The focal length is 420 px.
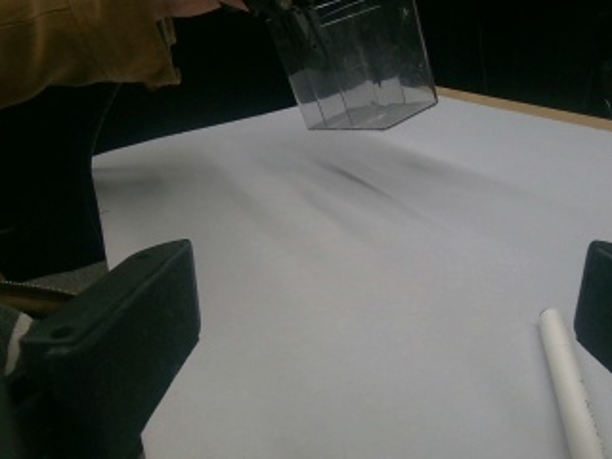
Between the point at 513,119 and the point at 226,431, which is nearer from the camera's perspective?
the point at 226,431

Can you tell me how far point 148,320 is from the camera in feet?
0.235

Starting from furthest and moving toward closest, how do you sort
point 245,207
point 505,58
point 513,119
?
point 505,58, point 513,119, point 245,207

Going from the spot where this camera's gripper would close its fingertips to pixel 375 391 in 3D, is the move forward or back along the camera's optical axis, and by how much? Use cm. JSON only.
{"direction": "forward", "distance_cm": 8.6}

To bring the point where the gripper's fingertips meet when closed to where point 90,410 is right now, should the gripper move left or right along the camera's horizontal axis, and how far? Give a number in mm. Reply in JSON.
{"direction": "left", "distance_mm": 47}

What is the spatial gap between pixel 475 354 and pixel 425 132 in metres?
0.361

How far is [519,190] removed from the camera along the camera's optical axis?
0.345 metres

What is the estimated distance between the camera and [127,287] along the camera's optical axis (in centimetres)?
7.0

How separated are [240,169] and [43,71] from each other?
20.0 centimetres

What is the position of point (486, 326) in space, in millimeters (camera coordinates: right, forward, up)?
(100, 220, -53)

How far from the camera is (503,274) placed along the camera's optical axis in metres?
0.254

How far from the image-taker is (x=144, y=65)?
0.420 m

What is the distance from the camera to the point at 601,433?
0.159 metres

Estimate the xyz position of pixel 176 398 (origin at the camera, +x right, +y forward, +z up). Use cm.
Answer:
(-6.4, 21.2, -8.5)

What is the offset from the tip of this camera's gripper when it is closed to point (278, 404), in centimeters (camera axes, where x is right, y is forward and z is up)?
(-3.2, 8.9, -7.6)

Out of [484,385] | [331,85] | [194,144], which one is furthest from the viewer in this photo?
[194,144]

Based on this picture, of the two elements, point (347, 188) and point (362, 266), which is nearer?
point (362, 266)

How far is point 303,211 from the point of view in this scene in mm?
372

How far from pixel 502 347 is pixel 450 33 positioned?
5.143ft

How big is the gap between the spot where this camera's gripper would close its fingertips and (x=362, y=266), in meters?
0.178

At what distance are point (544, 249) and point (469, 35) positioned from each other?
1508 mm

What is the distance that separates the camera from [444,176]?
1.279ft

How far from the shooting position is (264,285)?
0.284 metres

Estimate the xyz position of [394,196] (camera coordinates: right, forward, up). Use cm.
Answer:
(8.1, 37.1, 3.0)

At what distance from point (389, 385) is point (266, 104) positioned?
0.929 meters

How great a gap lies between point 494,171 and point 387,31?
0.180m

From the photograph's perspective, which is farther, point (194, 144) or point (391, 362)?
point (194, 144)
